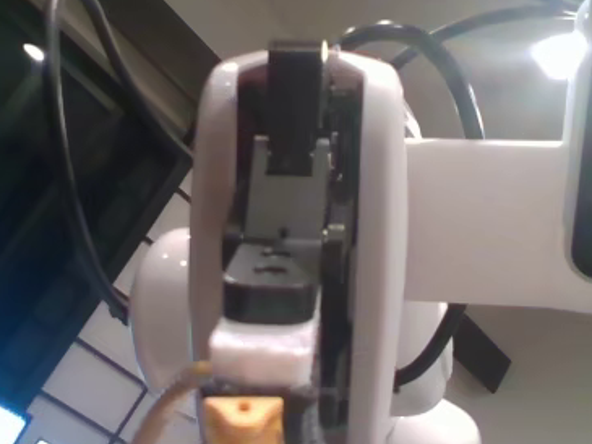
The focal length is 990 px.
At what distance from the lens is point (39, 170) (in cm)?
302.6

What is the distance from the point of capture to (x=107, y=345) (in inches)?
121.32

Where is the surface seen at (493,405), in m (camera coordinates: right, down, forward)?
(0.717, 0.668, 3.595)

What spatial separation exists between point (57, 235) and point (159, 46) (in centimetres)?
68.2

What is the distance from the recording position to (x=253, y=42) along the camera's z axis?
312.3 centimetres

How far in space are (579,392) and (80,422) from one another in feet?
5.562

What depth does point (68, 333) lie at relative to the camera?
306.7cm

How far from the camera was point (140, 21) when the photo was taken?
10.158 feet

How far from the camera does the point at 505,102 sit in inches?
113.97

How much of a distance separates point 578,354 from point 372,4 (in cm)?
149.8

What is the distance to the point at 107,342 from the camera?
10.113 ft

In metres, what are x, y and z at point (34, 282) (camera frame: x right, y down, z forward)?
(-0.802, 0.187, 3.016)

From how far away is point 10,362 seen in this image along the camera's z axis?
2.975 metres

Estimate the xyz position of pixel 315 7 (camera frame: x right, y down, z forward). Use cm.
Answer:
(5.8, -64.9, 303.7)

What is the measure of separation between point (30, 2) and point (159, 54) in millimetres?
430

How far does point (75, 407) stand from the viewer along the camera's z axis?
3.022m

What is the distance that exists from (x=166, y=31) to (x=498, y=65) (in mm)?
1016
